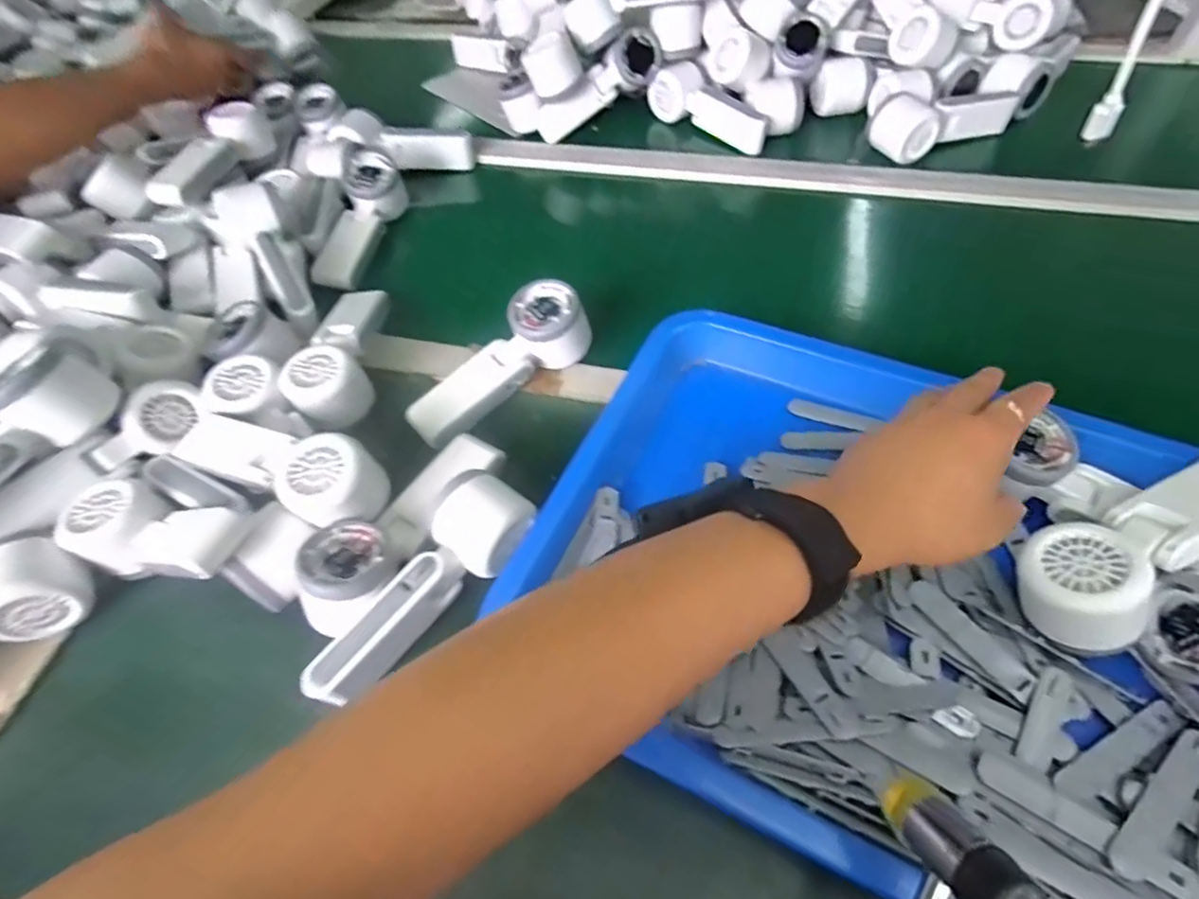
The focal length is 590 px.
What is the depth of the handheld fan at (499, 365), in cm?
48.9
